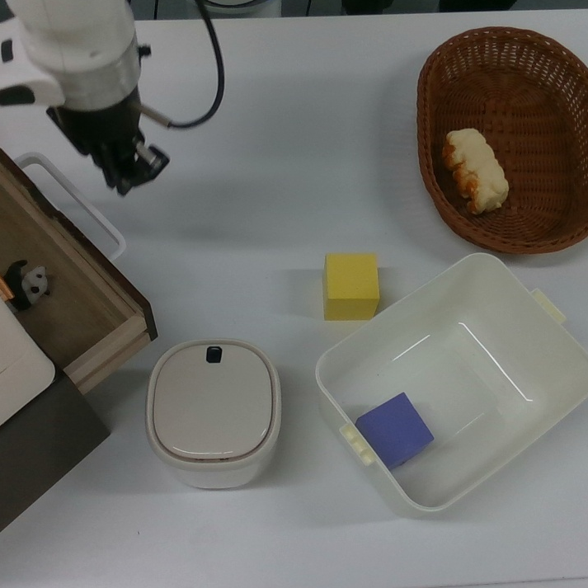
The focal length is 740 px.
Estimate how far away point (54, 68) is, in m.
0.554
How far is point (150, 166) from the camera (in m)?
0.686
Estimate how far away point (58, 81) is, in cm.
56.5
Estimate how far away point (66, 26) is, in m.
0.510
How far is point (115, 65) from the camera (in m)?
0.564
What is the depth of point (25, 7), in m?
0.499
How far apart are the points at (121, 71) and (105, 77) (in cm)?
1.5
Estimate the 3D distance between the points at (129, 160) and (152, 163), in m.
0.063
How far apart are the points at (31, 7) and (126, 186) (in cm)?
27.7
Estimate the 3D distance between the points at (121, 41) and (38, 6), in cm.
7.5
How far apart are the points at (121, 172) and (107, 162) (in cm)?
2.2
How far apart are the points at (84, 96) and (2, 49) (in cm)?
7.4
